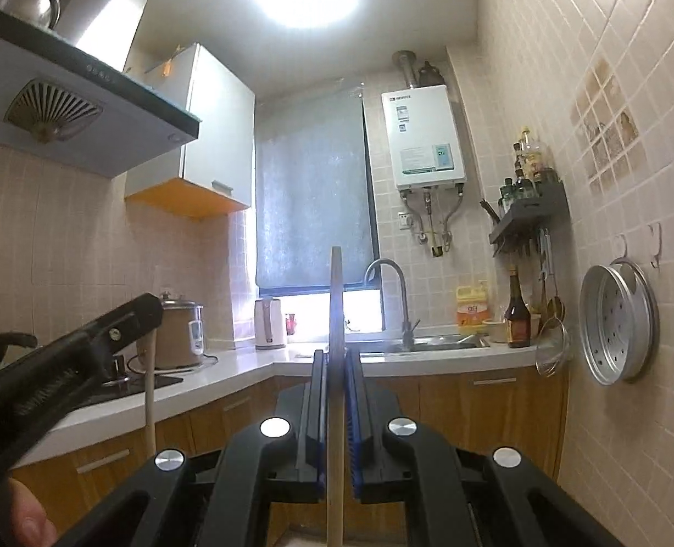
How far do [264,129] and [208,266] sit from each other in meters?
0.93

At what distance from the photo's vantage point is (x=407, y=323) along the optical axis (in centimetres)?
144.5

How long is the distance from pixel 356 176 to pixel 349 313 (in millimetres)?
725

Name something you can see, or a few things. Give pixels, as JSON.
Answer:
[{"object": "flat wooden spatula", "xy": [336, 363]}]

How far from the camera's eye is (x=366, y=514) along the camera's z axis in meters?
1.05

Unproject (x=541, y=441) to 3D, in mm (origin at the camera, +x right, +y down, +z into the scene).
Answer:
(695, 567, 888)

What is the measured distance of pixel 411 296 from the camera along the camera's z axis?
1628 mm

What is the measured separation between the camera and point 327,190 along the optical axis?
1796 millimetres

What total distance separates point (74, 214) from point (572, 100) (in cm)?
165.0

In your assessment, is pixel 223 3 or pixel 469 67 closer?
pixel 223 3

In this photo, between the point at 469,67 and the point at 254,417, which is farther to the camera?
the point at 469,67

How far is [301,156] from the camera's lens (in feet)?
6.09

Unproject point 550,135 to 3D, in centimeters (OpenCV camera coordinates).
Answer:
(67.3, -44.1, 85.0)

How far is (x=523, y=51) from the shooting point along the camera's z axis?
0.85 meters

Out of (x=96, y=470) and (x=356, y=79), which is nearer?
(x=96, y=470)

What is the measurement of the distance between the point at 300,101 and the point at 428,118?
2.722ft

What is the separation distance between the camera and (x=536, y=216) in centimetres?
87.5

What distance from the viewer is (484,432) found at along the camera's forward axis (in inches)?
37.59
